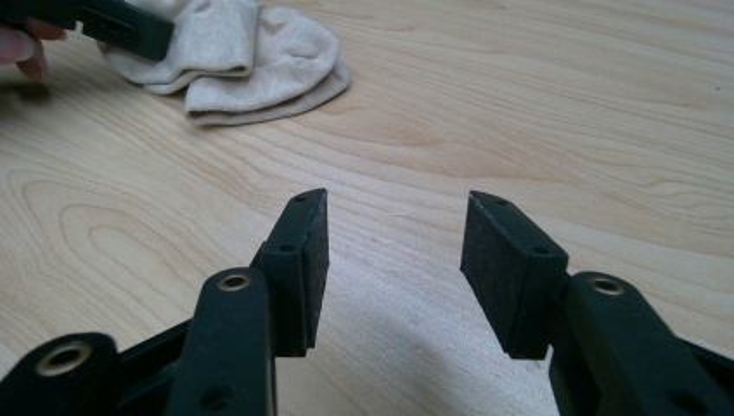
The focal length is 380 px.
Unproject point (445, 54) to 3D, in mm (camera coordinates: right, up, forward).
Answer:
(51, 98, 239)

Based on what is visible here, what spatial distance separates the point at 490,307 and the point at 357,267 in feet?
0.214

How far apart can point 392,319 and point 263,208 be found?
0.074 meters

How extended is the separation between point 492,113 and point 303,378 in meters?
0.159

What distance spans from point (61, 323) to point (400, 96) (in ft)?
0.604

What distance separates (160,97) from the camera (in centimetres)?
21.7

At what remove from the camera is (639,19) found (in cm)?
26.2

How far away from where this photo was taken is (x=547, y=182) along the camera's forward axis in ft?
0.556

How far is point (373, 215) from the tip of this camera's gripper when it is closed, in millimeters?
49

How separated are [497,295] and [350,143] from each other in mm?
122

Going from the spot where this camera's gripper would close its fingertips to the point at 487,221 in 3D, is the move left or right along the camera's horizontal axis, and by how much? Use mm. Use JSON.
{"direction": "right", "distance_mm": 20}

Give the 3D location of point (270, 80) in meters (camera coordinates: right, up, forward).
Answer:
(-0.050, 0.069, 0.200)

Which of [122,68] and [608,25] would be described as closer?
[122,68]

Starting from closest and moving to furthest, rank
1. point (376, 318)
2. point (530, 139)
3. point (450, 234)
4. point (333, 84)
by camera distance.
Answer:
1. point (376, 318)
2. point (450, 234)
3. point (530, 139)
4. point (333, 84)

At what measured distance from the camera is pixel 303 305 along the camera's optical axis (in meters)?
0.077

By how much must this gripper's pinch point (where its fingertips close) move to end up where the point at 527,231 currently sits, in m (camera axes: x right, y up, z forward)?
(0.026, 0.003, -0.030)

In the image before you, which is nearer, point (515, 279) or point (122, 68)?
point (515, 279)

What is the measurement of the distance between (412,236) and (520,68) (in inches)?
5.59

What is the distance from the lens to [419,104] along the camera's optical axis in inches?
8.14

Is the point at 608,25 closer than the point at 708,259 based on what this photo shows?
No

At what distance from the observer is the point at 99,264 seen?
0.488 ft

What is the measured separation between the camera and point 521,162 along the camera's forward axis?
0.178 metres

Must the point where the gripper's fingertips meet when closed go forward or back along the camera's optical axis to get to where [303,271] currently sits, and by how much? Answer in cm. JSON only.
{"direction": "back", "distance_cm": 3.6}

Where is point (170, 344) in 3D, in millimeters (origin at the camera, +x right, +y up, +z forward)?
(-35, -24, 68)

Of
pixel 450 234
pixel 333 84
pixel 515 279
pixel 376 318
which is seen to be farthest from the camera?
pixel 333 84

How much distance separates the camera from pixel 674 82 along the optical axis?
0.215m

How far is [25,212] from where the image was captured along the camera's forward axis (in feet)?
0.544
